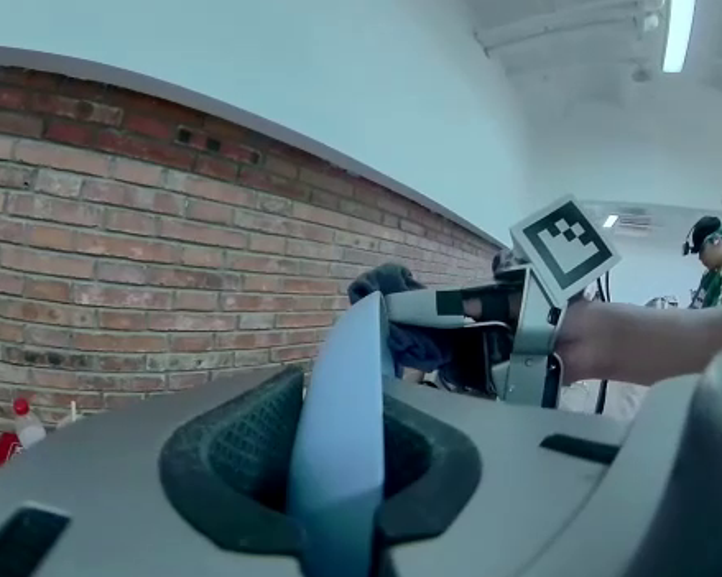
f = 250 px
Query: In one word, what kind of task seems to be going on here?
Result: Manipulation
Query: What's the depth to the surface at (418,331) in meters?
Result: 0.222 metres
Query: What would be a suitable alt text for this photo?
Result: A wrist-level view of gripper hardware and an outstretched arm with a square marker, beside a brick wall.
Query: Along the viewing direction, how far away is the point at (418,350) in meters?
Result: 0.222 metres
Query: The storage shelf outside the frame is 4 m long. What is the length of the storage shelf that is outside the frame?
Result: 4 m long
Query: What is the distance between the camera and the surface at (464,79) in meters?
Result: 1.048 metres
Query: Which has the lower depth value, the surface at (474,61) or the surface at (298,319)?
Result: The surface at (298,319)
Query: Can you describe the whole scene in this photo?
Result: A close-up view from a gripper-mounted camera shows a pale blue, blade-like piece in front of a dark textured holder. Behind it, a bare arm extends from the right beside a metal bracket carrying a black and white square marker. The room has a brick lower wall, a pale upper wall and a ceiling light, with part of a person at the right edge.
